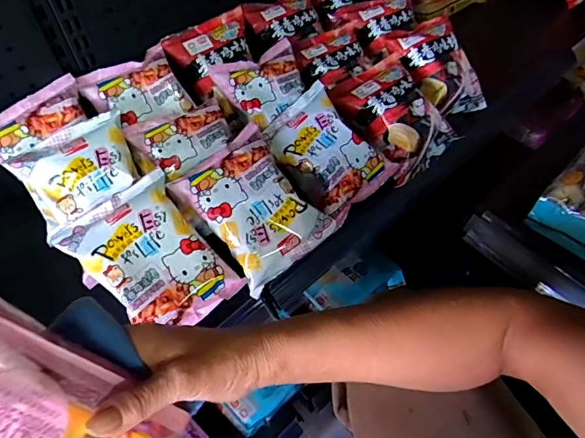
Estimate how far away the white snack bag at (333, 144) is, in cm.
57.5
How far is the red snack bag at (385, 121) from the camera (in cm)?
61.0
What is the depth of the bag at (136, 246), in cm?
48.0
